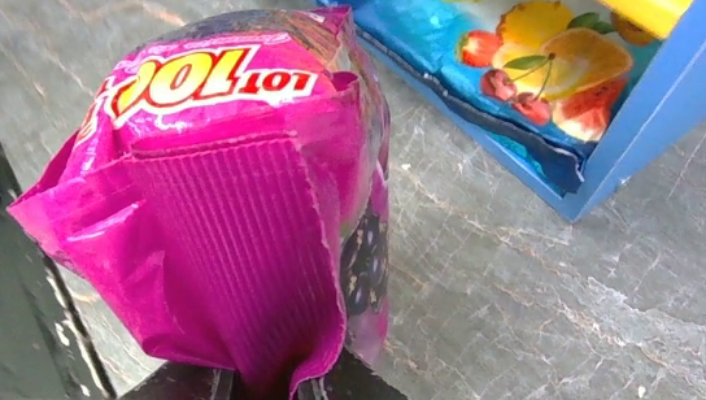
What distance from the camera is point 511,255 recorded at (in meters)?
0.321

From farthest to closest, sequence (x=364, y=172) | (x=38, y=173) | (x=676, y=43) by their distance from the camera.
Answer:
(x=38, y=173) > (x=676, y=43) > (x=364, y=172)

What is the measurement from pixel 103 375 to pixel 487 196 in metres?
0.241

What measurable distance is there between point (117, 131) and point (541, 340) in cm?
26.5

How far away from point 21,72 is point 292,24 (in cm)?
38.2

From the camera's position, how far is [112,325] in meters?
0.304

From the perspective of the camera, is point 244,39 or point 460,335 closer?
point 244,39

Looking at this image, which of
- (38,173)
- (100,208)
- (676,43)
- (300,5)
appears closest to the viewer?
(100,208)

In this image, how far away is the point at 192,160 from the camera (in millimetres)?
68

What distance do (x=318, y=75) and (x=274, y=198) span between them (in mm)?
27

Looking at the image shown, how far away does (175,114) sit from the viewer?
0.083 m

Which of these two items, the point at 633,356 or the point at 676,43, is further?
the point at 633,356

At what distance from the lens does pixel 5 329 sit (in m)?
0.301

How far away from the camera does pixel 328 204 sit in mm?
77

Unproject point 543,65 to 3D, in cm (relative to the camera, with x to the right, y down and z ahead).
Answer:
(10.0, -7.1, 32.3)

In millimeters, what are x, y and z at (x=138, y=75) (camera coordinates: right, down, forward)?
(-37, -21, 94)

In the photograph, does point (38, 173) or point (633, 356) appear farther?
point (38, 173)

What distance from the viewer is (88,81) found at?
0.393m

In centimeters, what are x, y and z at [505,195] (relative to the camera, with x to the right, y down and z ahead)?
(8.6, -0.2, 33.9)

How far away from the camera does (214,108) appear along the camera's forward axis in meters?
0.083

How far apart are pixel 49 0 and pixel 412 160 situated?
0.324 meters

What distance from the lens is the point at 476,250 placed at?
32.3 cm

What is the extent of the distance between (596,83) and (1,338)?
0.359m
